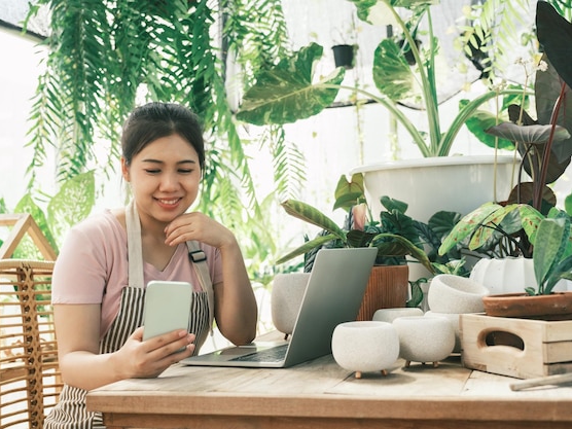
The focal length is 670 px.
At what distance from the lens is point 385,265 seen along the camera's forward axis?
128 cm

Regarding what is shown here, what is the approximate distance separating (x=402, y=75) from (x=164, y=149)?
0.98 m

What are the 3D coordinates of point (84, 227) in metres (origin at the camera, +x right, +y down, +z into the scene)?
(-0.41, 0.03, 1.36)

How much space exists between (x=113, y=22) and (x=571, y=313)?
1725 mm

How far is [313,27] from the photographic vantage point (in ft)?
12.0

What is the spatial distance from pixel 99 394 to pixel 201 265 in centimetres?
67

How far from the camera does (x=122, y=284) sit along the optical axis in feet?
4.50

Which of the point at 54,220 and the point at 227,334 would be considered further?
the point at 54,220

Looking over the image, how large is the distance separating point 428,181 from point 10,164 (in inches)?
83.4

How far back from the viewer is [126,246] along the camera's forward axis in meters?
1.41

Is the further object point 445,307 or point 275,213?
point 275,213

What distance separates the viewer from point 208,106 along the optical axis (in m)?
2.31

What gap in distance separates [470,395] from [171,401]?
0.35 metres

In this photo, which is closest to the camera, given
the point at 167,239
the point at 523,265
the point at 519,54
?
the point at 523,265

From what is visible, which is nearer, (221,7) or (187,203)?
(187,203)

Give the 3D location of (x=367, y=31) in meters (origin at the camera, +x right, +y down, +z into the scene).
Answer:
(0.45, -1.01, 3.72)

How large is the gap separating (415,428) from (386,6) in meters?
1.48

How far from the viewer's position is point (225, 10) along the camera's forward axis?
2.30 meters

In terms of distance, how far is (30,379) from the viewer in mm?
1493

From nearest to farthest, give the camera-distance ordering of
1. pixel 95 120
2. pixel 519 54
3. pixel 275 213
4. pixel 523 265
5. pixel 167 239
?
pixel 523 265 < pixel 167 239 < pixel 95 120 < pixel 519 54 < pixel 275 213

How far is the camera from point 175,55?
2.22 meters

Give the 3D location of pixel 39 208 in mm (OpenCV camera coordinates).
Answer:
(-929, -23, 2537)

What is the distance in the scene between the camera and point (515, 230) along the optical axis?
1.18 metres
